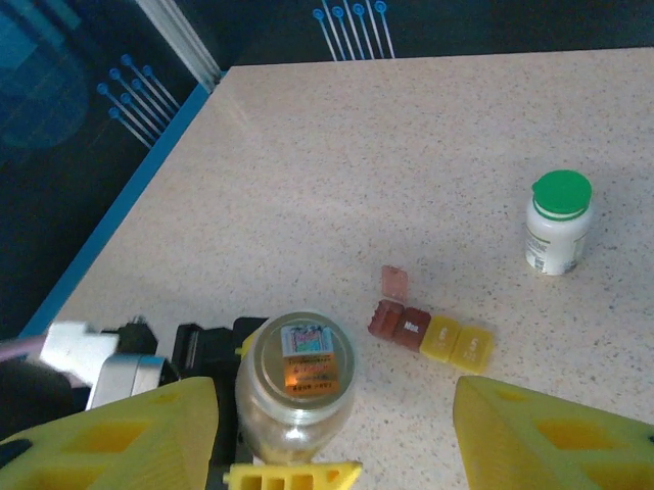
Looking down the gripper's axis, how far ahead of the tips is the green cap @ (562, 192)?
about 23.1 cm
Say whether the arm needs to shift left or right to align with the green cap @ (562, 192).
right
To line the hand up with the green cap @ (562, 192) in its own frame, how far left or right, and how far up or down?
18.1 cm right; 2.5 cm down
